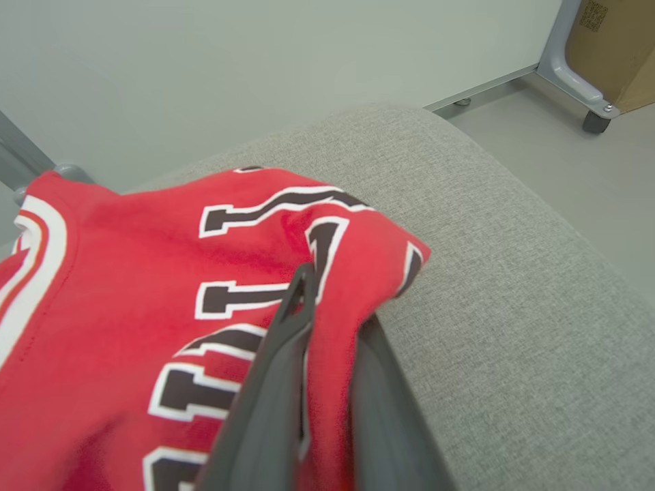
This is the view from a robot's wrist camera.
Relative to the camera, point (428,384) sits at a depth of 0.145 m.
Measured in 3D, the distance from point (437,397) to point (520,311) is 0.058 m.
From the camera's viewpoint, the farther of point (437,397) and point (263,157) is point (263,157).
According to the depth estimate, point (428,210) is 0.192 m from the camera.
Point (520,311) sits 0.160 m from the camera.
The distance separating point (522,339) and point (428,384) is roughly 0.049 m.
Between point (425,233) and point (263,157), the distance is 0.114 m.
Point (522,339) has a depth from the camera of 0.154 m.
